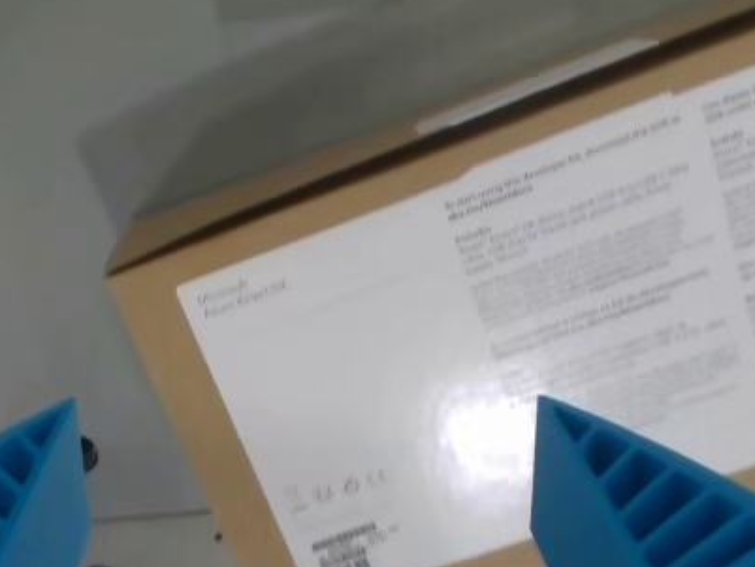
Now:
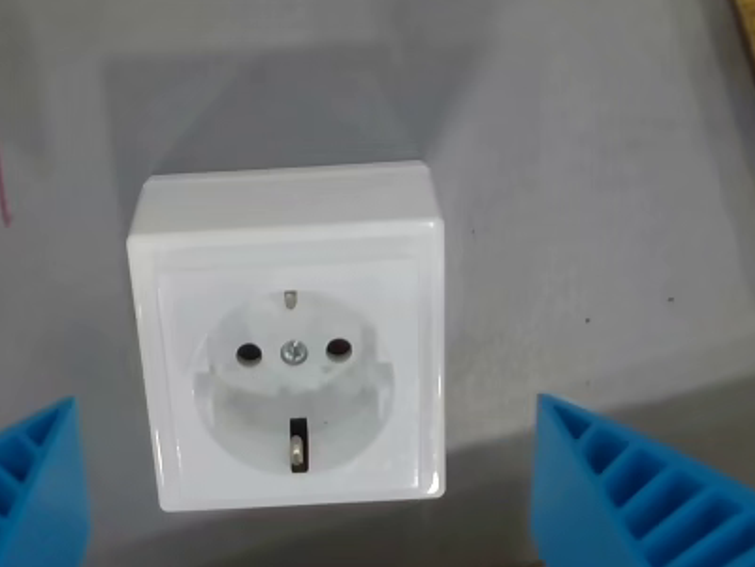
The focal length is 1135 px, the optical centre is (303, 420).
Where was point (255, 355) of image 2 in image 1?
out of view
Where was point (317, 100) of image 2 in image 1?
out of view
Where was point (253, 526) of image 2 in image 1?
[298, 52]
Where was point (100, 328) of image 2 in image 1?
out of view
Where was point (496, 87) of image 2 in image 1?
out of view
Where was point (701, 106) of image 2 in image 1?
out of view
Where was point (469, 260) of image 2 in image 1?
out of view
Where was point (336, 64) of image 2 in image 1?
out of view
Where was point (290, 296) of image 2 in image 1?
out of view
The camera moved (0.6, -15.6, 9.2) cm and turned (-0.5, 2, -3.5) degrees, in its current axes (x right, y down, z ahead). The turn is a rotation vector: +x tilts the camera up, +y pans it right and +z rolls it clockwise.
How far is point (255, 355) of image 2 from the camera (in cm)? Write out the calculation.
Same point in image 1: out of view, so can't triangulate
Depth by eye ≈ 24.1 cm
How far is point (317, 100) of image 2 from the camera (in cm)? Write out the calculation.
Same point in image 1: out of view, so can't triangulate
Depth by eye ≈ 24.9 cm
